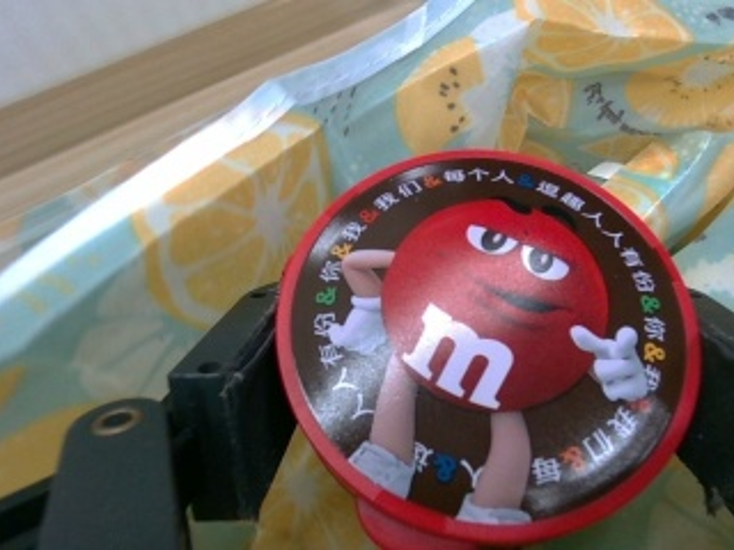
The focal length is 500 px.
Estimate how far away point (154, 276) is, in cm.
7.7
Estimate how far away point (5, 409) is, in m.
0.07
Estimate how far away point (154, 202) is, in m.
0.08
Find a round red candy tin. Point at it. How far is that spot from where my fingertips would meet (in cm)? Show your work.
Where the fingertips would meet: pixel (471, 308), depth ≈ 11.4 cm
Round red candy tin: pixel (487, 335), depth ≈ 6.3 cm
Forward = object depth - fingertip depth = 6.3 - 11.4 = -5.1 cm
Right of the fingertips ≈ -0.2 cm
Down from the fingertips ≈ 0.0 cm
Straight-line distance = √(forward² + right² + down²) = √((-5.1)² + (-0.2)² + 0.0²) = 5.1 cm
